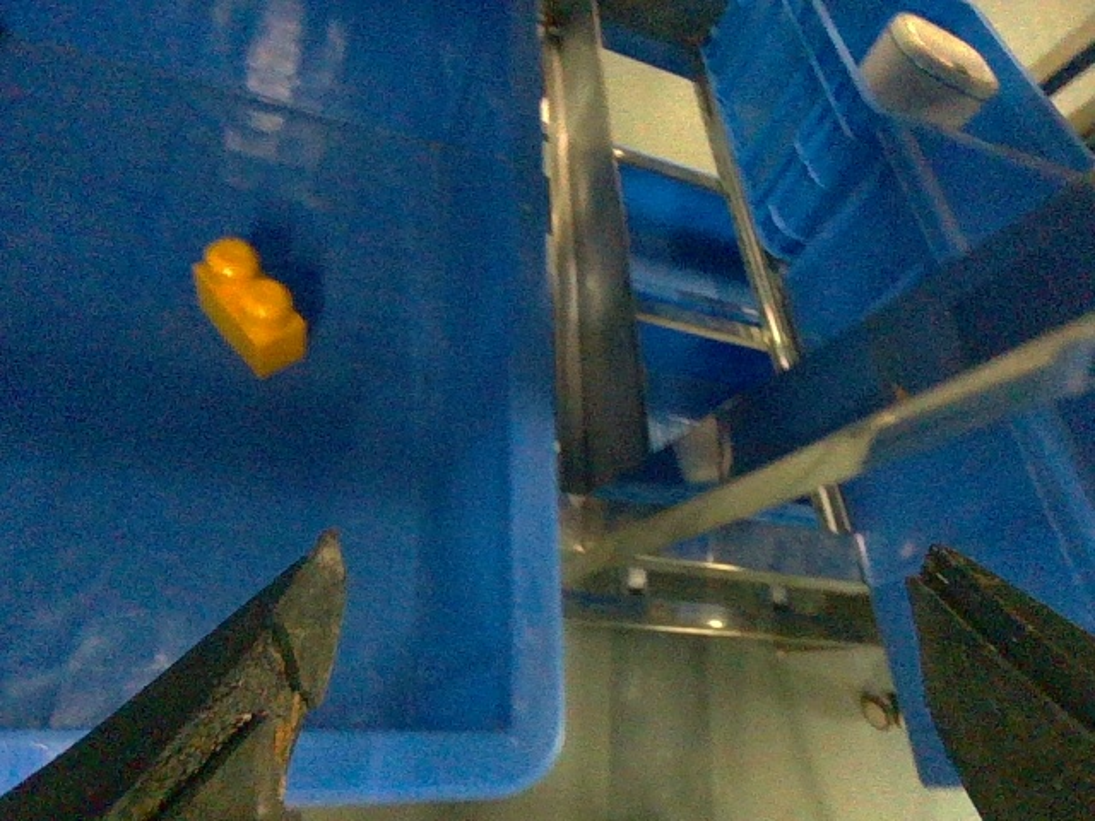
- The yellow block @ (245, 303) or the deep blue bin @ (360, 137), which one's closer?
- the yellow block
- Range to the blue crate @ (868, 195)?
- about 55.3 cm
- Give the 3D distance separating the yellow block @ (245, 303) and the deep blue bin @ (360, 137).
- about 20.4 cm
